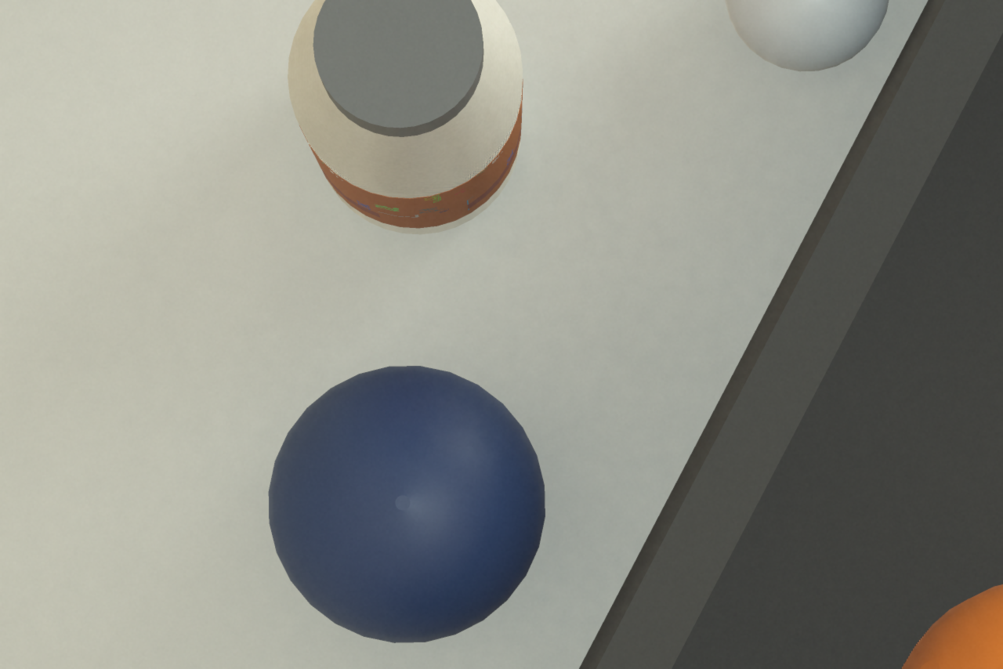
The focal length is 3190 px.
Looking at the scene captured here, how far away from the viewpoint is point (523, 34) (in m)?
0.688

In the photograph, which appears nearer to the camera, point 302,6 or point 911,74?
point 911,74

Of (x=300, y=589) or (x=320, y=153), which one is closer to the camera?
(x=320, y=153)

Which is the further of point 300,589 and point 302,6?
point 302,6

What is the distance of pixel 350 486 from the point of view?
62.8cm

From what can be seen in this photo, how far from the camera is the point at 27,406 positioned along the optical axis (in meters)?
0.683

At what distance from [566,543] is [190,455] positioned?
0.083 m

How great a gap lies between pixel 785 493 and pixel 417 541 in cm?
9.4

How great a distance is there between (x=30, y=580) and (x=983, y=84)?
0.230m

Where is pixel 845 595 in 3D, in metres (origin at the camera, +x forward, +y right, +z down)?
(0.678, 0.073, 0.055)

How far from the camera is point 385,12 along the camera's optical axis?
0.563m

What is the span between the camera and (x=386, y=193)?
60.7 cm

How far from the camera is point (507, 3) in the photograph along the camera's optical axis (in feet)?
2.259

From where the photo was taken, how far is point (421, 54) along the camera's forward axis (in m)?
0.563

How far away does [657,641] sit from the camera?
0.605m

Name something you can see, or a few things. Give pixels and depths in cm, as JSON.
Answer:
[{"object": "bottle", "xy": [410, 106], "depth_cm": 56.2}]

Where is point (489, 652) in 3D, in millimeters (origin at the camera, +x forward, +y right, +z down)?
(680, -3, 68)

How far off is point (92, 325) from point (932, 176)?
183mm
